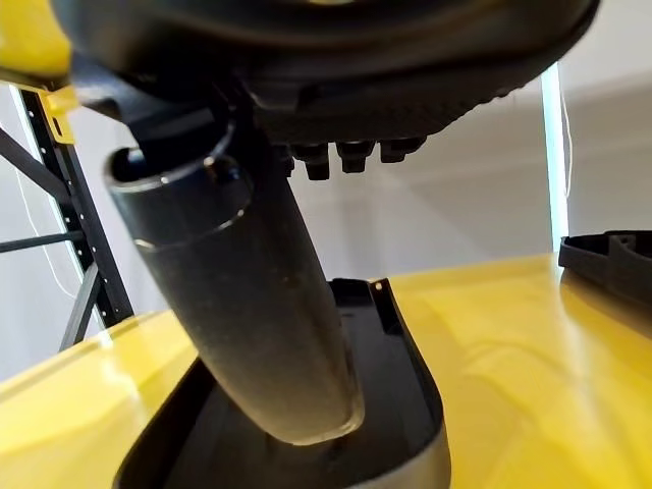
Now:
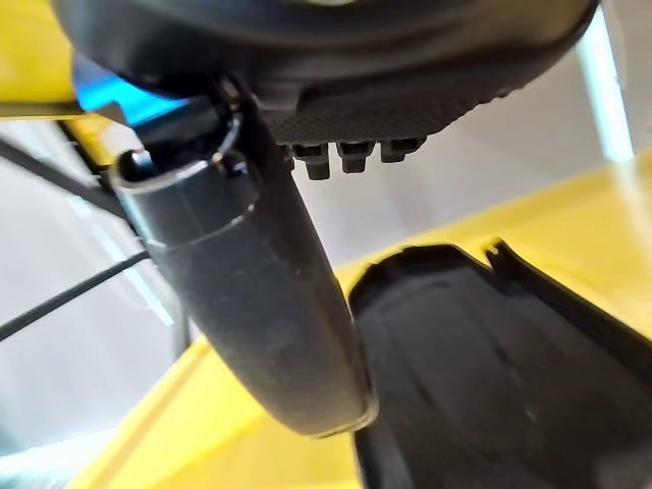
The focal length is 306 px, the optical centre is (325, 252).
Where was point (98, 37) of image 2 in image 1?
on the gripper
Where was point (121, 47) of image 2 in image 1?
on the gripper
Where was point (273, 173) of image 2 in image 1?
on the gripper
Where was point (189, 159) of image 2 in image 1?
on the gripper
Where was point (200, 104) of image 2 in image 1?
on the gripper
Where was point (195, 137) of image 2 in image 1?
on the gripper
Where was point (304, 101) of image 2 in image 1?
on the gripper
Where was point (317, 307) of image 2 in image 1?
on the gripper
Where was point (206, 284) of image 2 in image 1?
on the gripper
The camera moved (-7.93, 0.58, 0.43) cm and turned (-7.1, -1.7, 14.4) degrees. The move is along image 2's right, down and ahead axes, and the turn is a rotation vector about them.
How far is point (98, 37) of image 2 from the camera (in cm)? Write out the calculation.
Match in image 1: it moves with the camera, so can't triangulate
Depth by eye ≈ 4.6 cm
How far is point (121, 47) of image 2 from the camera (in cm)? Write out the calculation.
Match in image 1: it moves with the camera, so can't triangulate
Depth by eye ≈ 4.7 cm
